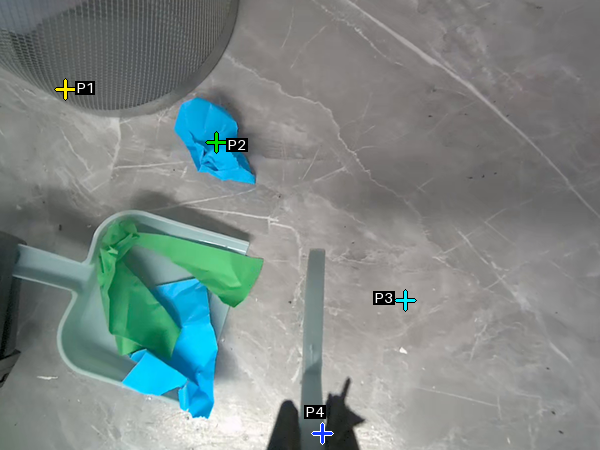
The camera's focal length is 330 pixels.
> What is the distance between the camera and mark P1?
273 millimetres
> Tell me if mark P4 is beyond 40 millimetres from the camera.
yes
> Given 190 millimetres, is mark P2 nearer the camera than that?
no
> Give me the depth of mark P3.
273 millimetres
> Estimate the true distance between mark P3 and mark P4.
210 millimetres
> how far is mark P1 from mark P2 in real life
126 millimetres
